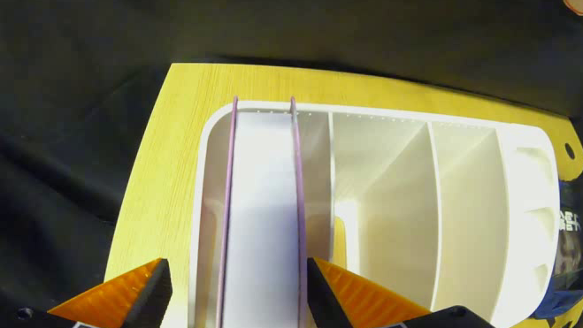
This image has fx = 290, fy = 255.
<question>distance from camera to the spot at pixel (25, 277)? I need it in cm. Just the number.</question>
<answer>30.7</answer>
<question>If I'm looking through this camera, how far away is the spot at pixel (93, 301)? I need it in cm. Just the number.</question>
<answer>7.8</answer>
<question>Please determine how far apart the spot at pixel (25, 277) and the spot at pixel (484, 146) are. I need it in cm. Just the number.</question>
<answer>72.1</answer>
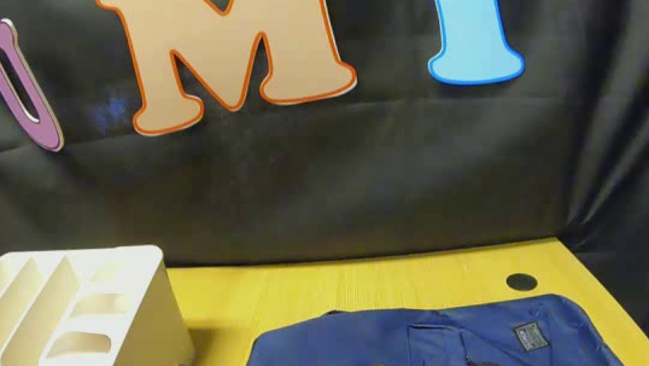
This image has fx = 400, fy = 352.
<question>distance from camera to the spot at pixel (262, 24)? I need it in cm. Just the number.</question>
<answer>48.2</answer>
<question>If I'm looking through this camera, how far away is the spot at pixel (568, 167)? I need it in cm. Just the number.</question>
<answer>58.0</answer>
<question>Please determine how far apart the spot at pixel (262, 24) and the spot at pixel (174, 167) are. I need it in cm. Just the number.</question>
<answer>28.6</answer>
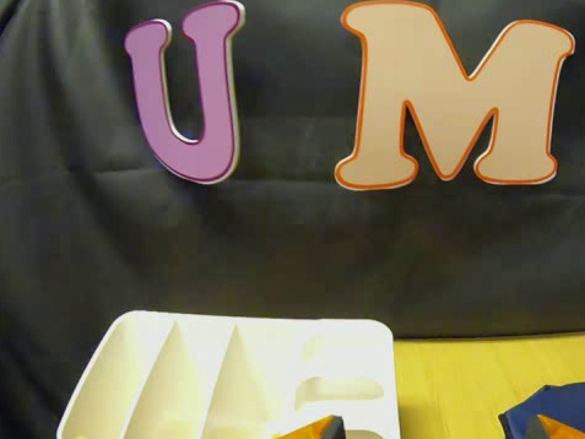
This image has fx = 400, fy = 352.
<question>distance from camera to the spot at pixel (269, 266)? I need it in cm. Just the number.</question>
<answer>65.1</answer>
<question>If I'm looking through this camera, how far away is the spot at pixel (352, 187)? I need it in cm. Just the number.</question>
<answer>55.5</answer>
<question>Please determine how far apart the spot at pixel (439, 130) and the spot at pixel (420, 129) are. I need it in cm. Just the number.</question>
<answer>2.8</answer>
